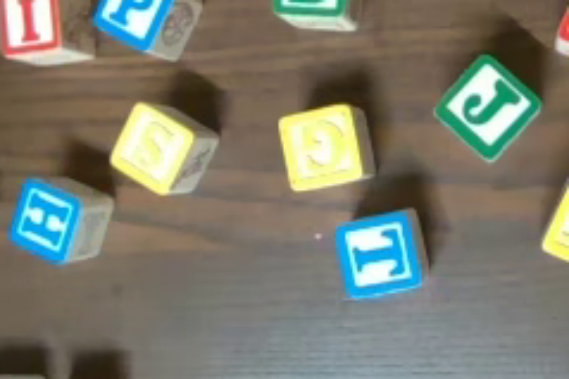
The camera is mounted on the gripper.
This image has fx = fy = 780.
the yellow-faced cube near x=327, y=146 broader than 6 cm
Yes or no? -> no
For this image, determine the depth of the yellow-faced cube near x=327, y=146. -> 0.308 m
